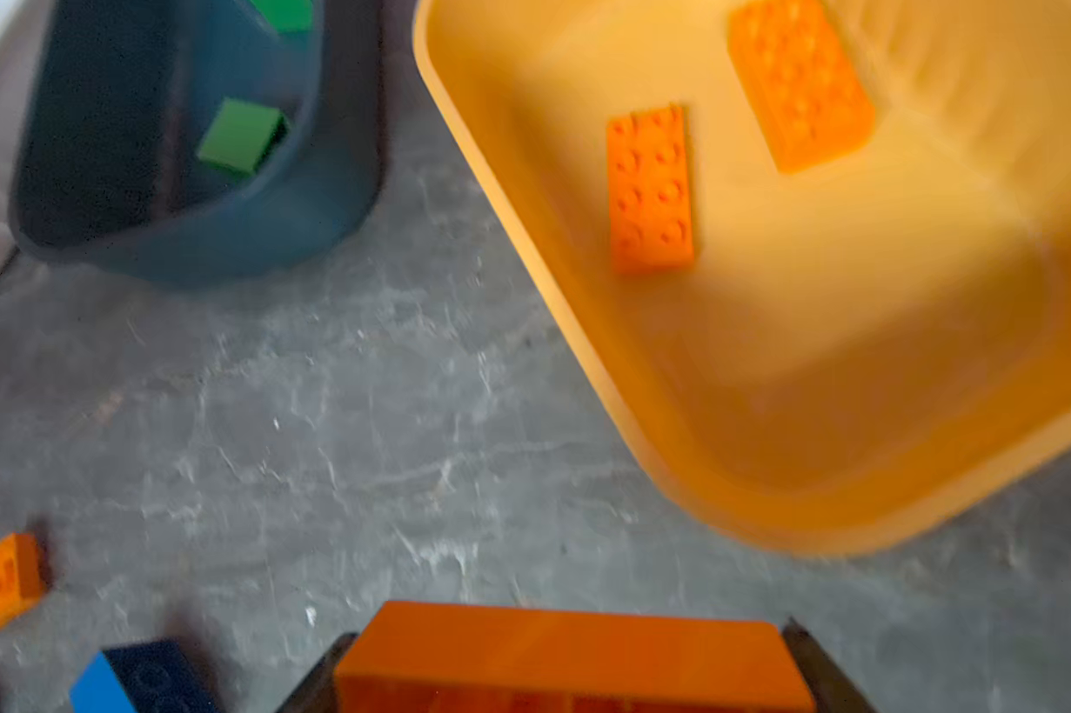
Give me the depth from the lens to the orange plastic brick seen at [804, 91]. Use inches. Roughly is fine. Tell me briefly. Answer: About 8 inches from the camera.
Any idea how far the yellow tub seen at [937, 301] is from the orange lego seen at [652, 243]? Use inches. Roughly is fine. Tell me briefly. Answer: About 4 inches apart.
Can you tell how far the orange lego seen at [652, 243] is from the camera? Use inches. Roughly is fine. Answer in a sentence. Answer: It's 9 inches away.
